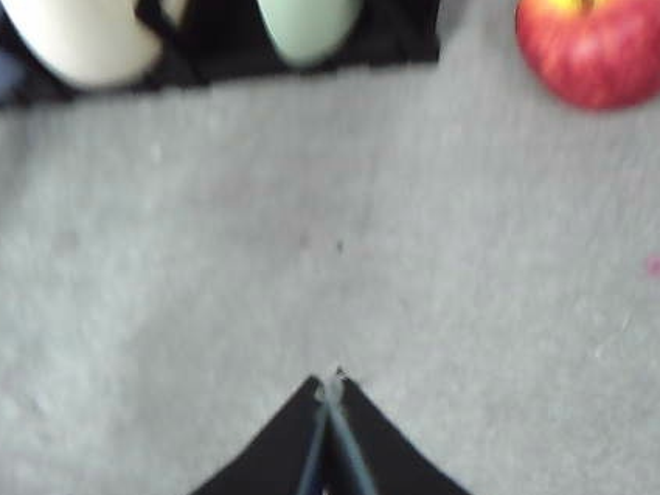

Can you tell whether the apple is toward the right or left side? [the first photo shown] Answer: right
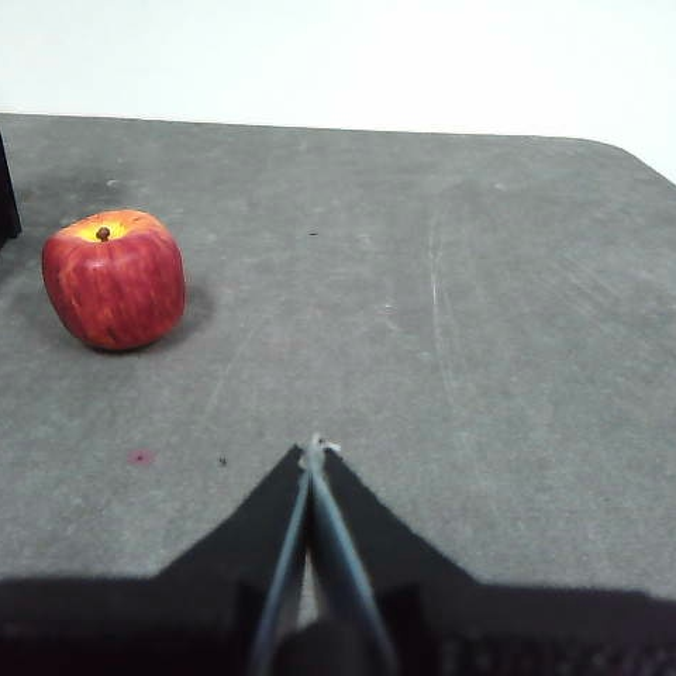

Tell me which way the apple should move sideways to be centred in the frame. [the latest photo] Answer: right
